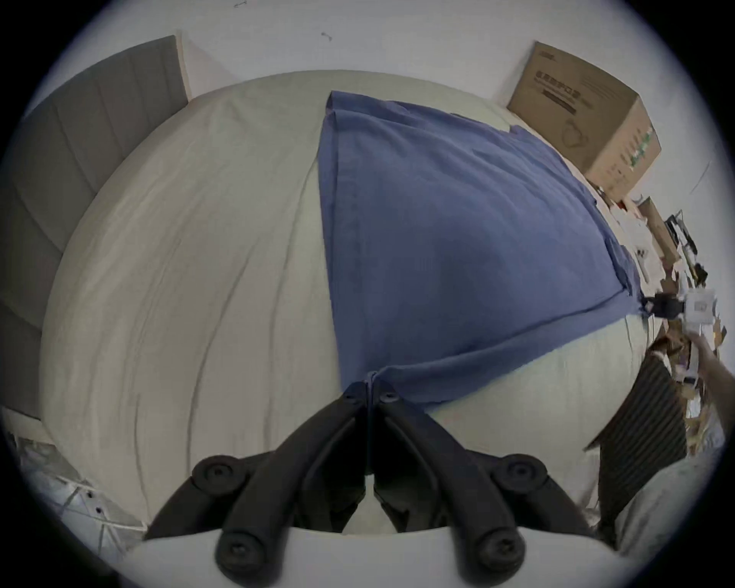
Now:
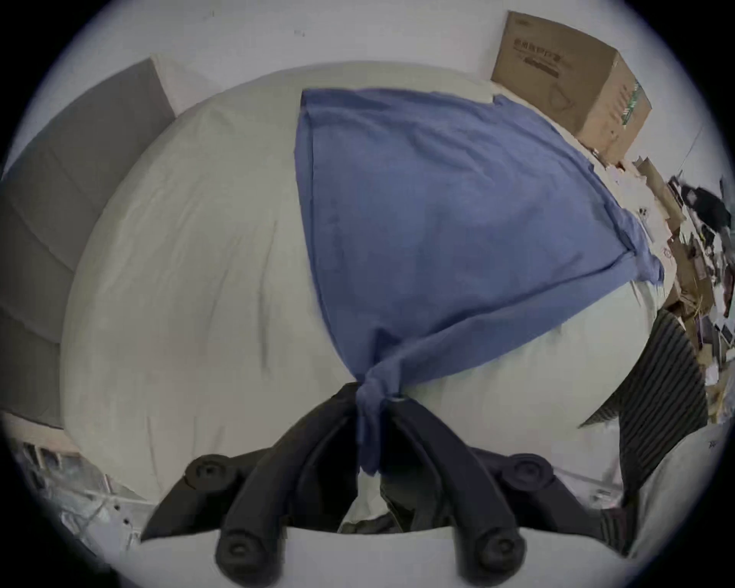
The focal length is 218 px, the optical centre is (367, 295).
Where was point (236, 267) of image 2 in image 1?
[245, 263]
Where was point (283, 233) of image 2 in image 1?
[299, 234]
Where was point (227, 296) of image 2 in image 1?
[233, 293]
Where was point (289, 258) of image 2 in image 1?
[304, 262]
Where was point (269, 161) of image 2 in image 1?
[287, 154]
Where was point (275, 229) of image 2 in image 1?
[290, 229]
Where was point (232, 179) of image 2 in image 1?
[246, 167]
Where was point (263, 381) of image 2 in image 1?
[268, 386]
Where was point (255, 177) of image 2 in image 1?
[272, 170]
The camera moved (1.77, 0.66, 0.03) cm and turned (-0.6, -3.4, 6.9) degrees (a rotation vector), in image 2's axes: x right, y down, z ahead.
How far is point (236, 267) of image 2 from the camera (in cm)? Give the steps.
In image 1: (245, 263)
Lens distortion: too large to triangulate
Estimated depth: about 14.4 cm
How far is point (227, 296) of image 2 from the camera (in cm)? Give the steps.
In image 1: (233, 293)
Lens distortion: too large to triangulate
Estimated depth: about 13.5 cm
